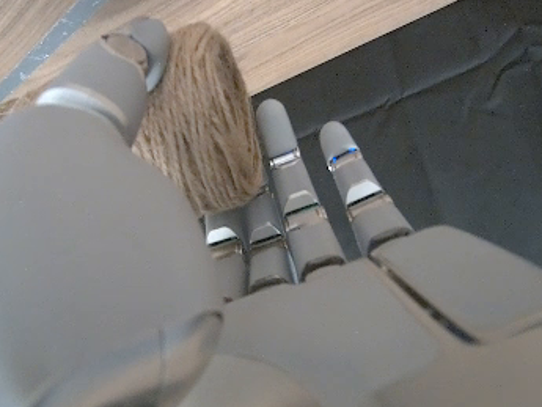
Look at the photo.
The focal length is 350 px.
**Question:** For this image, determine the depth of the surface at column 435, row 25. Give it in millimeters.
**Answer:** 412

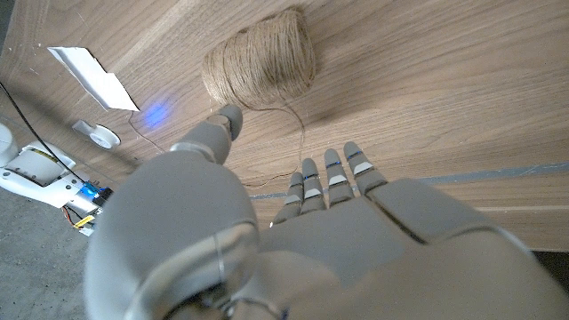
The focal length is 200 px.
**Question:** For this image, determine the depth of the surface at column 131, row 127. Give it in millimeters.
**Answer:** 410

